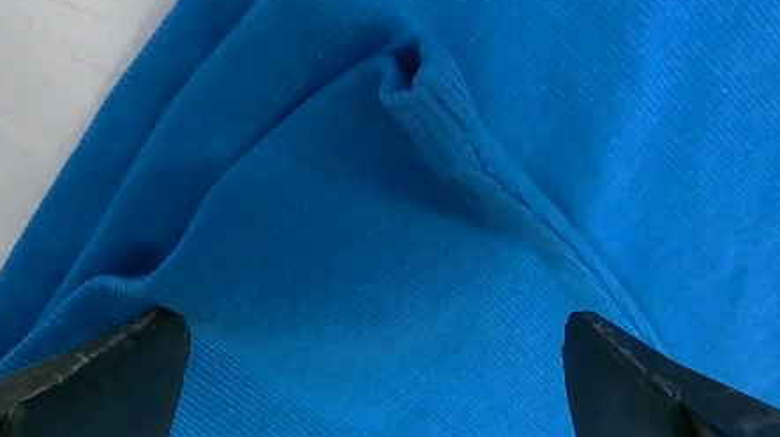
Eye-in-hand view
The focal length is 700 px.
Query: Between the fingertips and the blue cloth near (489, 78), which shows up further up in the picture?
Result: the blue cloth near (489, 78)
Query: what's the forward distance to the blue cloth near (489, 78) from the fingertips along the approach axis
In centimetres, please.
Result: 4.0 centimetres
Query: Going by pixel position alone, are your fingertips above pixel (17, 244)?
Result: no
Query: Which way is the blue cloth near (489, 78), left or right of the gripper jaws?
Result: right
